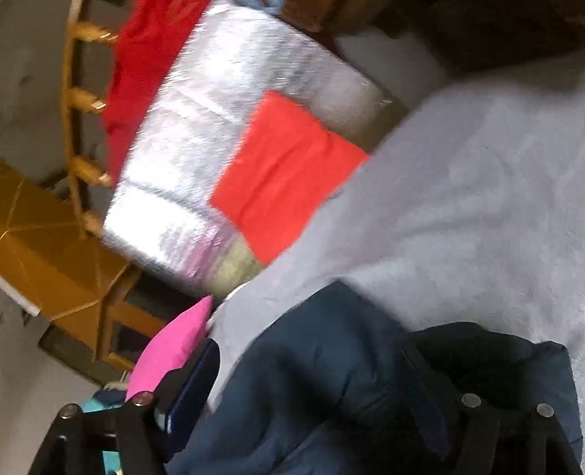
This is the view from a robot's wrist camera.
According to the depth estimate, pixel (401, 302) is 25.0 centimetres from the camera.
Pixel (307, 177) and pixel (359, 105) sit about 29.7 centimetres from each other.
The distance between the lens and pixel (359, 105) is 73.2 centimetres.
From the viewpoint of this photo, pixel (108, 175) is 91.3 centimetres away.
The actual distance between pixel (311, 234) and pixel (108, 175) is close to 86.3 centimetres.
